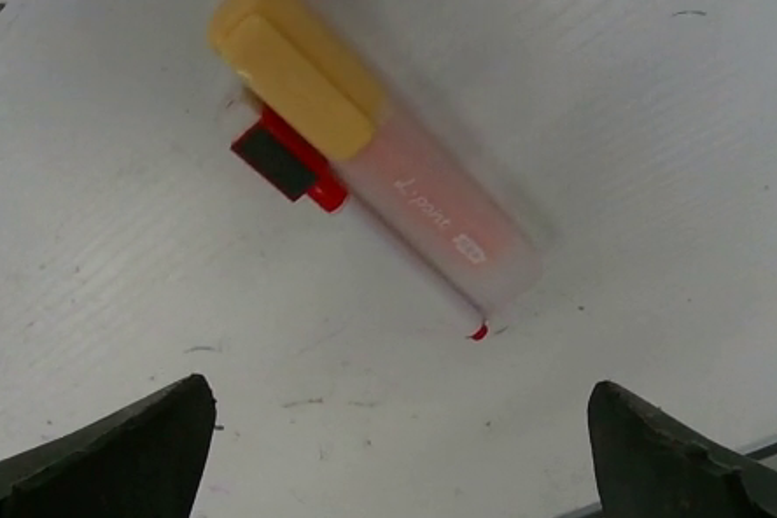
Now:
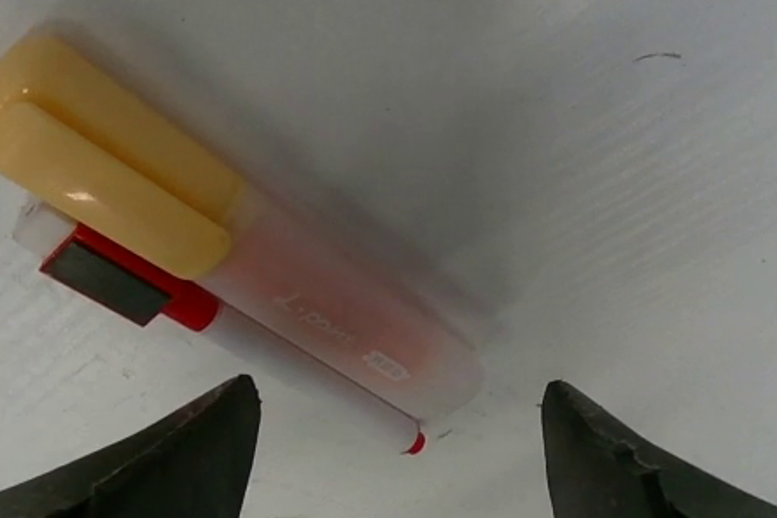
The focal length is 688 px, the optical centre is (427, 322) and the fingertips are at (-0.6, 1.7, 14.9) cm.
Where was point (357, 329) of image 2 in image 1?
[452, 214]
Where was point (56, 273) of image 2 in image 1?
[241, 152]
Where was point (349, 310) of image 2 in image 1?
[447, 198]
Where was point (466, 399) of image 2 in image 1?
[525, 289]
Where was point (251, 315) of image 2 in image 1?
[369, 202]
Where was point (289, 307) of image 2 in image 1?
[405, 190]
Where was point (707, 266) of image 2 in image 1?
[721, 189]
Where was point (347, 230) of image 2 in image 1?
[450, 136]
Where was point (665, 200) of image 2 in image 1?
[689, 129]
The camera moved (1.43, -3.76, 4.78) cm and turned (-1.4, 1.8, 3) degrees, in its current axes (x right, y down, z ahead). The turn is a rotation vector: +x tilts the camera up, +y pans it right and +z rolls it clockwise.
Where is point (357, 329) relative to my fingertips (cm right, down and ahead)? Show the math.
Match in image 1: (452, 214)
Lens distortion: small
Without the rotation = (452, 214) rotated by (1.4, -1.8, -3) degrees = (424, 196)
Disparity in y = 196 - 329 = -133 px
Pixels from centre = 196 - 322 = -126 px
Depth = (focal length * move down - pixels from centre * move ahead) / disparity = (688 * (-3.76) - (-126) * 4.78) / (-133) = (-2586.88 - (-602.28)) / (-133) = -1984.6 / (-133) = 14.9 cm
Right of the camera = (x - centre x) * depth / focal length = (357 - 427) * 14.9 / 688 = -1.5 cm
Down from the camera = (y - centre y) * depth / focal length = (329 - 322) * 14.9 / 688 = 0.2 cm
Offset = (right, down, depth) - fingertips = (-1.5, 0.2, 14.9) - (-0.6, 1.7, 14.9) = (-0.9, -1.5, 0.0) cm
Between the fingers? maybe
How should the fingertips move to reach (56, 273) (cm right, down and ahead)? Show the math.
Match in image 1: (241, 152)
Lens distortion: small
Without the rotation = (241, 152) rotated by (1.4, -1.8, -3) degrees = (207, 143)
Disparity in x = 207 - 56 = 151 px
Pixels from centre = 207 - 427 = -220 px
Depth = (focal length * move right - pixels from centre * move ahead) / disparity = (688 * 1.43 - (-220) * 4.78) / 151 = (983.84 - (-1051.6)) / 151 = 2035.44 / 151 = 13.5 cm
Right of the camera = (x - centre x) * depth / focal length = (56 - 427) * 13.5 / 688 = -7.3 cm
Down from the camera = (y - centre y) * depth / focal length = (273 - 322) * 13.5 / 688 = -1.0 cm
Offset = (right, down, depth) - fingertips = (-7.3, -1.0, 13.5) - (-0.6, 1.7, 14.9) = (-6.7, -2.7, -1.4) cm
Between the fingers? no
